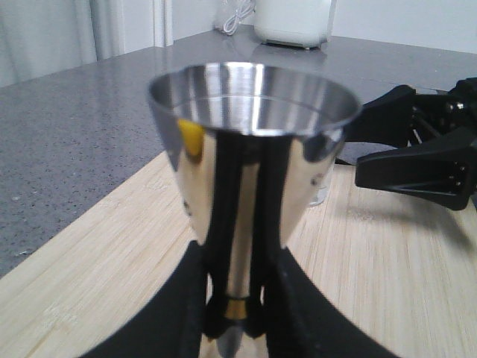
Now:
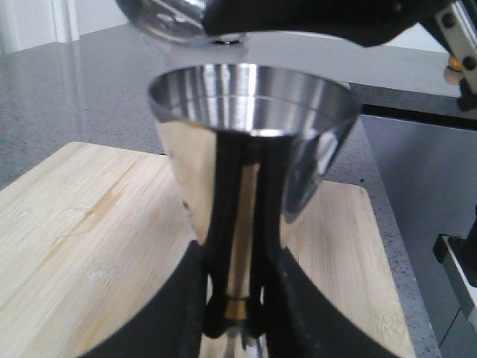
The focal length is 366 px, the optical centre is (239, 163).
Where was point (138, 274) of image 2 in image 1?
hidden
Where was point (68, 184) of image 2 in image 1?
hidden
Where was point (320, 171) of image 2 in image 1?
moved
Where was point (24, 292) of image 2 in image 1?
[176, 244]
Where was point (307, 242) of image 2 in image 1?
[409, 232]
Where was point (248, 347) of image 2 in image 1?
moved
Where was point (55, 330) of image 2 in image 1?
hidden
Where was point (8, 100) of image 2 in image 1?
[125, 95]
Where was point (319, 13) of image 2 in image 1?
moved
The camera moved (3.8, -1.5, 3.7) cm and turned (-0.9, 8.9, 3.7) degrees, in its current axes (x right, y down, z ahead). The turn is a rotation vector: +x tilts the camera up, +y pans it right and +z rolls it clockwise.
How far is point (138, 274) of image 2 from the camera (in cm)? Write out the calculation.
Same point in image 1: hidden, so can't triangulate
Depth ≈ 21.2 cm
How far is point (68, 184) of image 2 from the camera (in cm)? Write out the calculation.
Same point in image 1: hidden, so can't triangulate
Depth ≈ 28.5 cm
